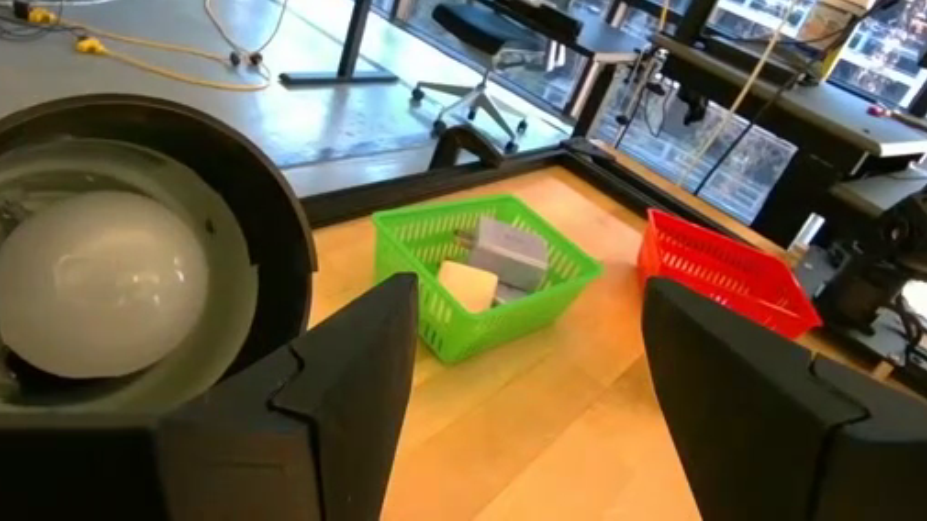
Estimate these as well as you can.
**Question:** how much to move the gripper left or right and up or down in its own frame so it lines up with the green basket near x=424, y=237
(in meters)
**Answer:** Left 0.048 meters / down 0.128 meters

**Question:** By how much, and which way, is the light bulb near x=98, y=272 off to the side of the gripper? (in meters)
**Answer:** Left 0.118 meters

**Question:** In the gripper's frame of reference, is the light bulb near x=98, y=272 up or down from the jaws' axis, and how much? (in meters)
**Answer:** Down 0.023 meters

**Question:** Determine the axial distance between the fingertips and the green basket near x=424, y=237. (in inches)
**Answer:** 12.5 inches

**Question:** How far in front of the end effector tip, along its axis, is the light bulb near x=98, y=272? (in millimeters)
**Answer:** 55 millimeters

